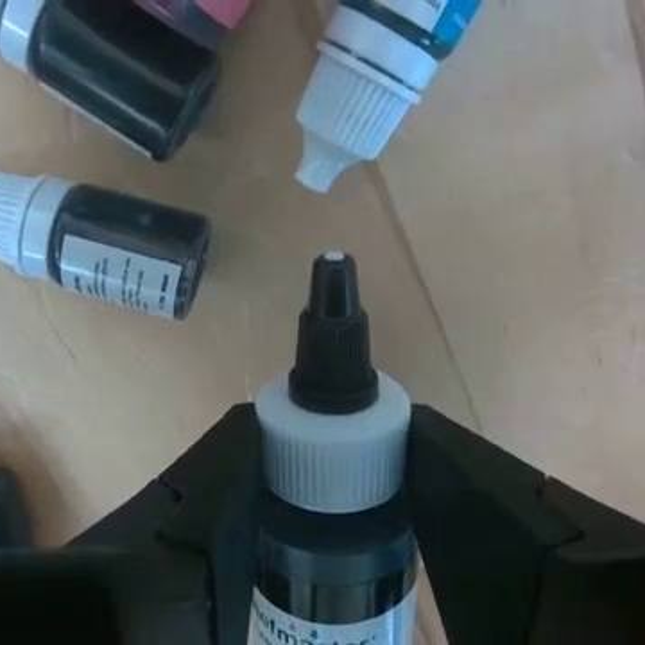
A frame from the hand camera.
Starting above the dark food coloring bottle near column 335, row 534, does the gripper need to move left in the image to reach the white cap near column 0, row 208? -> yes
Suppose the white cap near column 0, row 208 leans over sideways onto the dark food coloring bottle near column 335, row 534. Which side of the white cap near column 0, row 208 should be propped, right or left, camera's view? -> right
